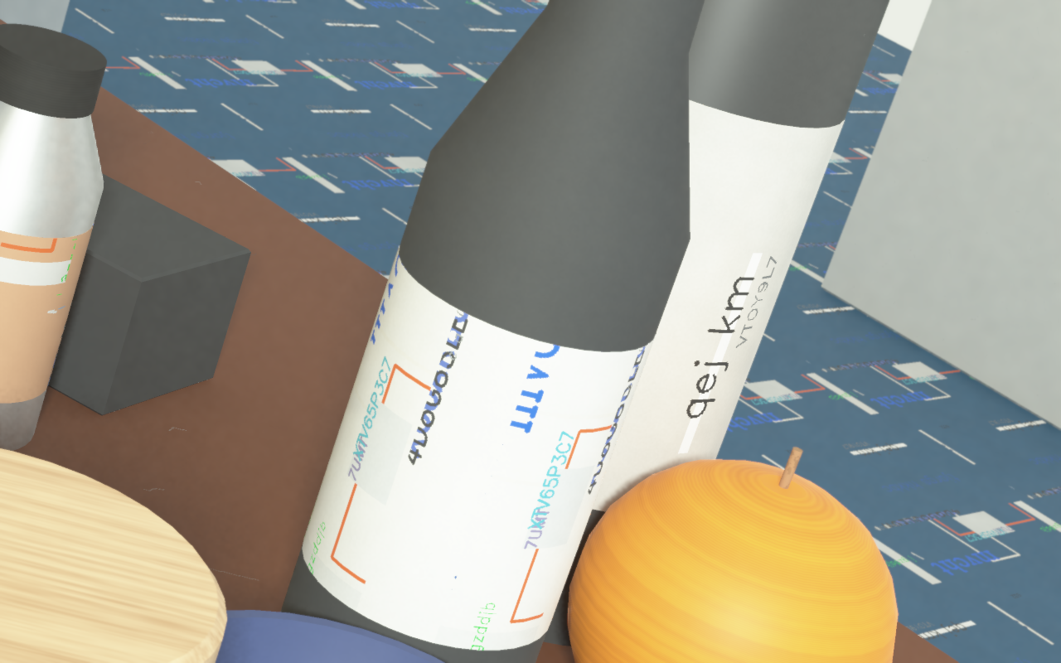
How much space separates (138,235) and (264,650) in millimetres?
205

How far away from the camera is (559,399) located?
582 millimetres

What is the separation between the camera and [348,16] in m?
4.382

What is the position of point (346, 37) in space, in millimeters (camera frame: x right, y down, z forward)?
(-287, -460, 4262)

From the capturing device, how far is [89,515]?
45.9cm

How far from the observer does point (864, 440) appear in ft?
10.959

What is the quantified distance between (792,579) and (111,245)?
0.226 m

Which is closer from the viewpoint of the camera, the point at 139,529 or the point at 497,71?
the point at 139,529

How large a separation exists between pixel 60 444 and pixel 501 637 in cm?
17.3

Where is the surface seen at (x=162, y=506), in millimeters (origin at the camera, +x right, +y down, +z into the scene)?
(-96, 46, 711)

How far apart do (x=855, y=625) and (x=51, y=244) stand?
0.222 metres

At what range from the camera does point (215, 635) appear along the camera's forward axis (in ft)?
1.434

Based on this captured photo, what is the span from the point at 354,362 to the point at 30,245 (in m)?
0.178

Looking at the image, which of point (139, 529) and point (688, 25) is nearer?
point (139, 529)

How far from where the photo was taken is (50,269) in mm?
691

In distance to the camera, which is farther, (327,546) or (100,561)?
(327,546)

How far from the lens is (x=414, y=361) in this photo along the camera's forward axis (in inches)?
23.06

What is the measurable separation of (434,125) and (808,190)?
10.868ft

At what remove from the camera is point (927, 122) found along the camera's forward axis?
3717mm

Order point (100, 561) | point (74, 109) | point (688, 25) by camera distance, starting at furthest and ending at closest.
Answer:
point (74, 109)
point (688, 25)
point (100, 561)

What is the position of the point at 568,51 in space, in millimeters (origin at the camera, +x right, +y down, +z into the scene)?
(8, -58, 569)

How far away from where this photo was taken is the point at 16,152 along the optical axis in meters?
0.677

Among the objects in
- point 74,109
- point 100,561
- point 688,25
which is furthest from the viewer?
point 74,109
